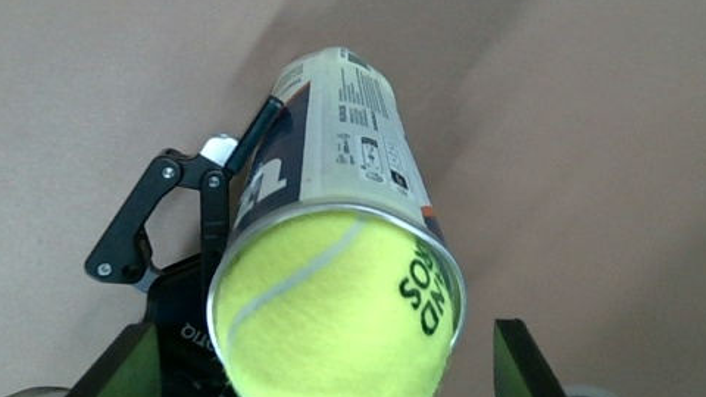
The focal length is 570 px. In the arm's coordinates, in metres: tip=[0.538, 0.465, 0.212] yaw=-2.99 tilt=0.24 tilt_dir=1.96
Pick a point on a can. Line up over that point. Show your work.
Can: at (334, 152)
Where the gripper would land: (327, 331)
Error right in the picture ~ 0.003 m
Error up in the picture ~ 0.041 m
Picture right, in the arm's axes = (cos(yaw), sin(yaw)) = (cos(-2.99), sin(-2.99)) = (-0.989, -0.151)
Picture up, in the arm's axes = (-sin(yaw), cos(yaw)) = (0.151, -0.989)
Move = error right * picture right + error up * picture up = 0.003 * (-0.989, -0.151) + 0.041 * (0.151, -0.989) = (0.003, -0.041) m
Goal = tip + move = (0.538, 0.465) + (0.003, -0.041) = (0.541, 0.424) m
Distance to move = sqrt(0.003**2 + (-0.041)**2) = 0.041 m
Lined up already (within 0.02 m)? 0.041 >= 0.02, so no
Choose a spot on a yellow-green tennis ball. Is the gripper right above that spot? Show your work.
Yellow-green tennis ball: at (334, 312)
Where the gripper would land: (327, 331)
Error right in the picture ~ 0.002 m
Error up in the picture ~ 0.018 m
Picture right, in the arm's axes = (cos(yaw), sin(yaw)) = (cos(-2.99), sin(-2.99)) = (-0.989, -0.151)
Picture up, in the arm's axes = (-sin(yaw), cos(yaw)) = (0.151, -0.989)
Move = error right * picture right + error up * picture up = 0.002 * (-0.989, -0.151) + 0.018 * (0.151, -0.989) = (0.001, -0.018) m
Goal = tip + move = (0.538, 0.465) + (0.001, -0.018) = (0.539, 0.447) m
Distance to move = sqrt(0.001**2 + (-0.018)**2) = 0.018 m
Lined up (within 0.02 m)? 0.018 < 0.02, so yes
